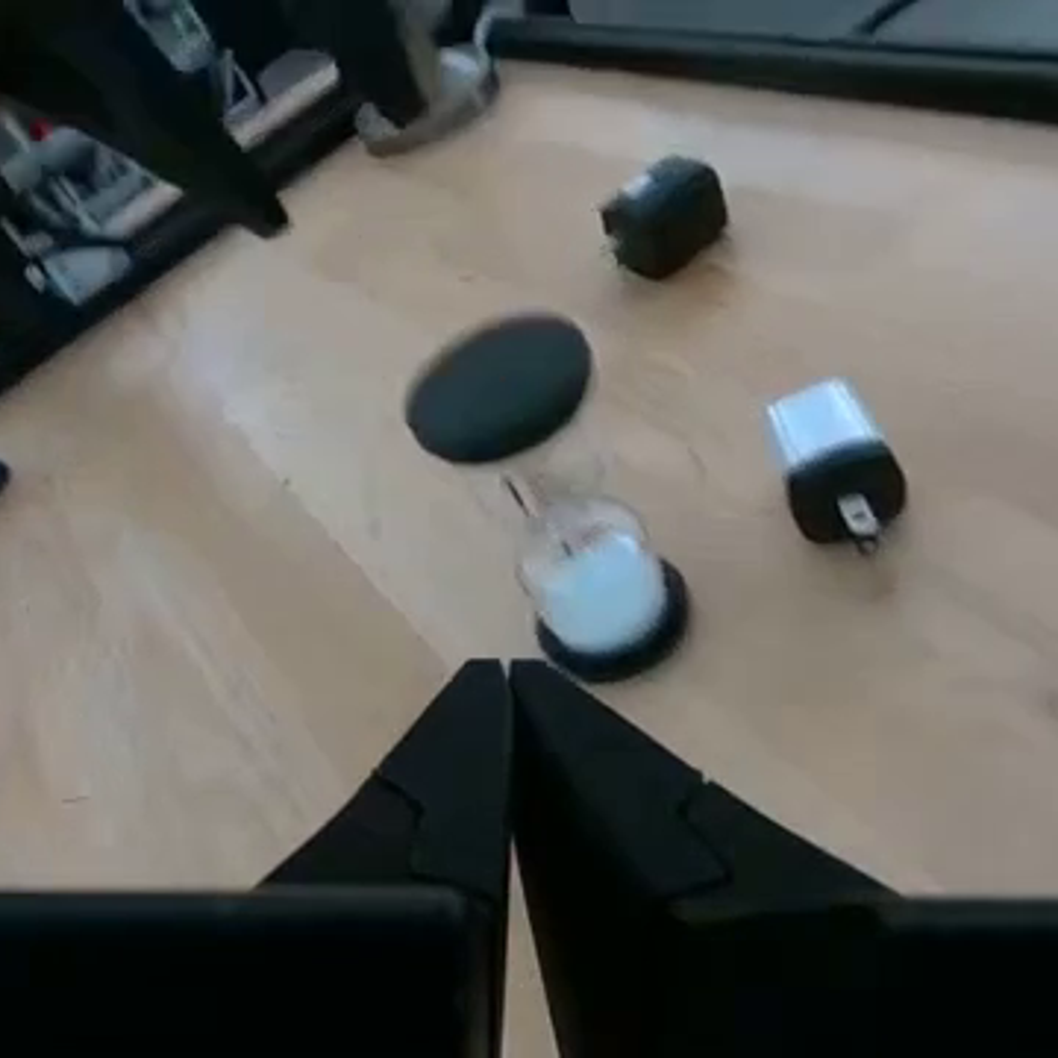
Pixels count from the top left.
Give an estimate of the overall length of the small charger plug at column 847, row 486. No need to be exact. about 5 cm
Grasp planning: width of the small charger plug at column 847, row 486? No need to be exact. about 3 cm
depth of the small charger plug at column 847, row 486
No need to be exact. about 25 cm
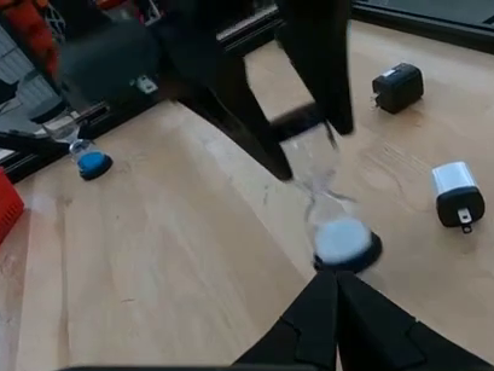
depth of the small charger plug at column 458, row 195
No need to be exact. about 25 cm
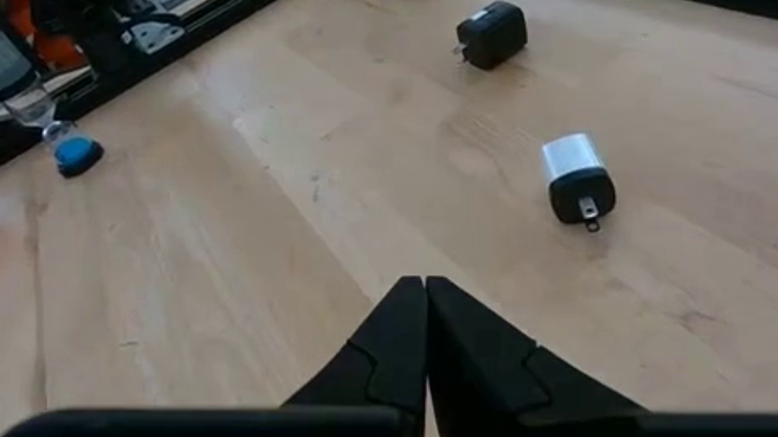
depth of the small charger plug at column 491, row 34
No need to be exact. about 38 cm
